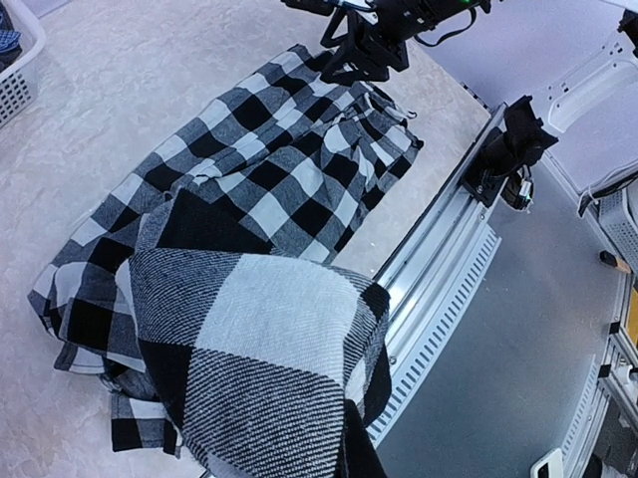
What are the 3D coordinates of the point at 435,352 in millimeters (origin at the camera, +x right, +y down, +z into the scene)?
(147, 144, 420)

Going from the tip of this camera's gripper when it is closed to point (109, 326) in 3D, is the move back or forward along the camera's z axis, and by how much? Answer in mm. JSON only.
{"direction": "forward", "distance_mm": 186}

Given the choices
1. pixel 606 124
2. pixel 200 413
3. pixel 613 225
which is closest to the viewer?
pixel 200 413

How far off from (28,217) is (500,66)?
858 mm

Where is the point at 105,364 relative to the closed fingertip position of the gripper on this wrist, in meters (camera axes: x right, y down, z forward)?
(-0.203, 0.067, 0.179)

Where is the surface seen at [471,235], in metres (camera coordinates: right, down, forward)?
(0.229, -0.006, 0.503)

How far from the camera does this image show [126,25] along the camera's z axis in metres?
0.437

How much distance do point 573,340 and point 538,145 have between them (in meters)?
0.363

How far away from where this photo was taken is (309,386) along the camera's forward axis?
0.076 metres

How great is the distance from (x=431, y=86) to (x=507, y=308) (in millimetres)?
420

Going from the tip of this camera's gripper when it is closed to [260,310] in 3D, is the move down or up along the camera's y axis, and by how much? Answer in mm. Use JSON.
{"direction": "up", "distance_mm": 33}

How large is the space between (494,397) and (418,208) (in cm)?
29.8

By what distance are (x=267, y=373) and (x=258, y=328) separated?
0.040 feet

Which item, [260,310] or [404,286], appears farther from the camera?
[404,286]

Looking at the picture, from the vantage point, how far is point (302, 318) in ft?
0.291

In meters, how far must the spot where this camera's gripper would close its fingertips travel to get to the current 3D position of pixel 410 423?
0.349

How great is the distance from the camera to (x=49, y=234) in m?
0.318

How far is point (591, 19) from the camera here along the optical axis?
0.416 metres

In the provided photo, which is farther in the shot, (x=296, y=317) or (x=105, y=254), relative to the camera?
(x=105, y=254)

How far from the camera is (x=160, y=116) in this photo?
40.8 cm

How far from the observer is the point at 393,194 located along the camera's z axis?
1.578 ft

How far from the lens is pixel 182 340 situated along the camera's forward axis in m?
0.082

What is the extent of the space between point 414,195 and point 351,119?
0.141 m

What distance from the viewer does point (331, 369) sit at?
7.9 cm

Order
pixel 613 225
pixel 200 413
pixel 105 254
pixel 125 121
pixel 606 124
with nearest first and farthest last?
pixel 200 413 < pixel 105 254 < pixel 125 121 < pixel 606 124 < pixel 613 225

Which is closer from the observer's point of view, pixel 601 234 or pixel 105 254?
pixel 105 254

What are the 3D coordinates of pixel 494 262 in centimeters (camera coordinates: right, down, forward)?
(27.2, 3.6, 50.3)
